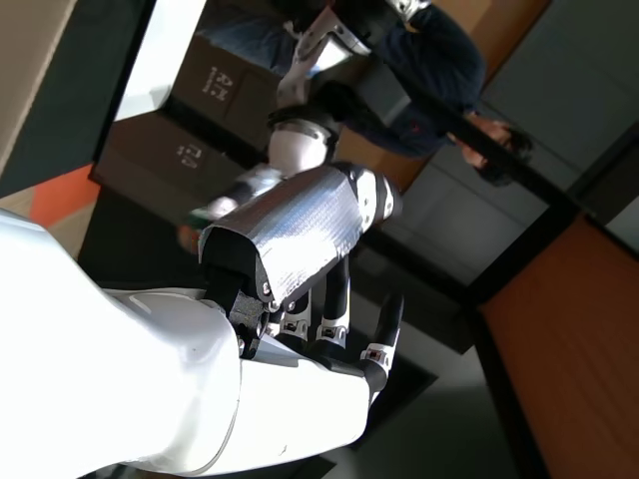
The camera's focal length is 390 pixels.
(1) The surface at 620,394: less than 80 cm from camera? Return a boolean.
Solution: true
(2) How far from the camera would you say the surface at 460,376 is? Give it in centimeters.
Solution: 244.1 cm
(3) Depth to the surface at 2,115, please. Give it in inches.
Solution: 11.3 in
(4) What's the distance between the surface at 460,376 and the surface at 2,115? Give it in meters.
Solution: 2.597 m
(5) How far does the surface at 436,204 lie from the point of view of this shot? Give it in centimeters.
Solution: 220.4 cm
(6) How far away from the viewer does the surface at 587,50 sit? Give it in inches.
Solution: 67.4 in
